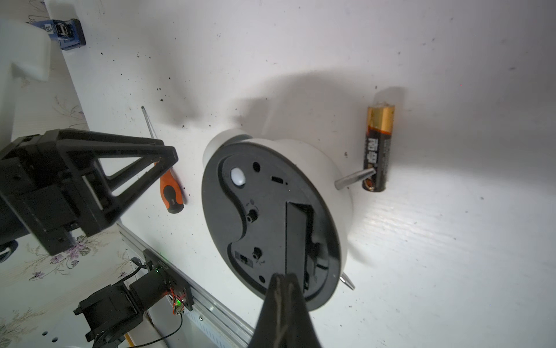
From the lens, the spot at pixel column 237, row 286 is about 28.5cm away.
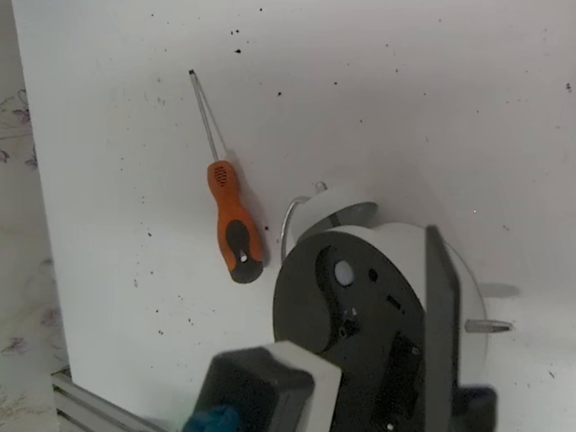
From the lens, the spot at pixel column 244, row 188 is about 43.7cm away.
